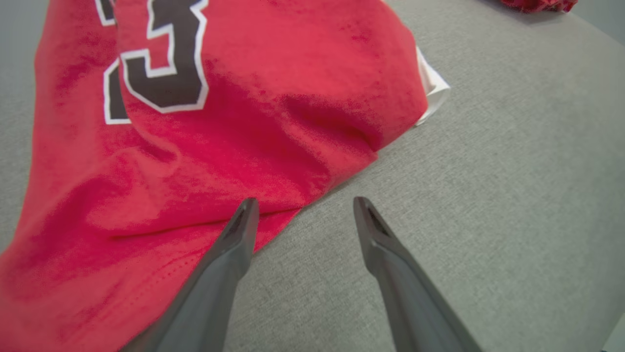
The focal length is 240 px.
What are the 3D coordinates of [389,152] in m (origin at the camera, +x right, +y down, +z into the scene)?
(0.052, -0.023, 0.161)

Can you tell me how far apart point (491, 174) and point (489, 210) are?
0.03 metres

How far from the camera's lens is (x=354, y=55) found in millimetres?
96

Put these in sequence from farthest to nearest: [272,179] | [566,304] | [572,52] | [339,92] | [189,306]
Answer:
[572,52], [566,304], [272,179], [339,92], [189,306]

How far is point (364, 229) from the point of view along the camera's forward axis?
0.289 ft

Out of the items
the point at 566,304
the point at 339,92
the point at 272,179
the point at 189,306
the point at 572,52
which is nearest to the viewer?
the point at 189,306

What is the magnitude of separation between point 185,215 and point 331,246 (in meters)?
0.07

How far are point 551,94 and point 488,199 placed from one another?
159 mm

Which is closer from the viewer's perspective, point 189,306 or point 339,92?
point 189,306

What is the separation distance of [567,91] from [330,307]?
0.31 m

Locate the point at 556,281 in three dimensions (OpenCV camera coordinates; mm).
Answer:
(154, 60, 142)

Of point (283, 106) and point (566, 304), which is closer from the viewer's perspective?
point (283, 106)

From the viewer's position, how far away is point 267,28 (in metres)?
0.09

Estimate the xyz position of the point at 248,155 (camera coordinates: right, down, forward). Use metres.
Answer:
(-0.030, -0.015, 0.115)

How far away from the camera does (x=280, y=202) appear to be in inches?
4.69

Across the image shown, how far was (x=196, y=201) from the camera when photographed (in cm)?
10.8

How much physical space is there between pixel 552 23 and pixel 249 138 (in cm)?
45.1

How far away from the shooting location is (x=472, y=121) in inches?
7.24

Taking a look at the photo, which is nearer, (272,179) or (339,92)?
(339,92)

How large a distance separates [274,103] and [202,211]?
0.06 meters

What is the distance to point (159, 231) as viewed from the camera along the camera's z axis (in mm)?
112

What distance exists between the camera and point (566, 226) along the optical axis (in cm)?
15.9

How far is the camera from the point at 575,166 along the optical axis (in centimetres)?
18.3
